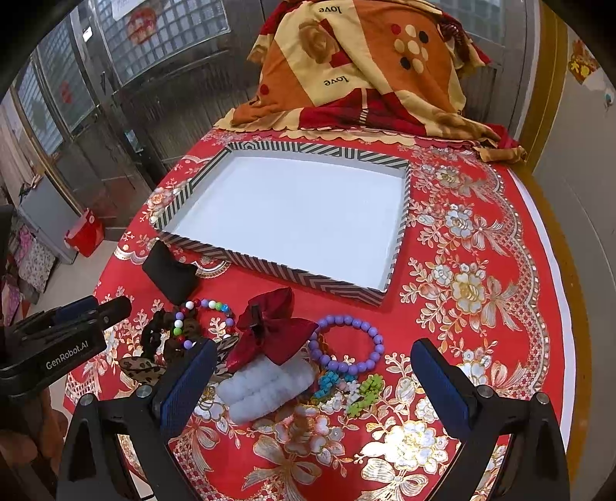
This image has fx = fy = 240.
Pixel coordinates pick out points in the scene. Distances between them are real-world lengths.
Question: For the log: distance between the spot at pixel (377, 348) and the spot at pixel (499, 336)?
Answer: ~15.1 centimetres.

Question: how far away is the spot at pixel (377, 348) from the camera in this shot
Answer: ~20.9 centimetres.

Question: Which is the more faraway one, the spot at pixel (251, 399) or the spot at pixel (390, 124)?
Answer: The spot at pixel (390, 124).

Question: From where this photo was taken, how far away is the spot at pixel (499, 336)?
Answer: ~19.8 centimetres.

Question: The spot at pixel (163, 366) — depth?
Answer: ~20.3 centimetres.

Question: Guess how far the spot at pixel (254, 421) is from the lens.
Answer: ~19.2 centimetres.

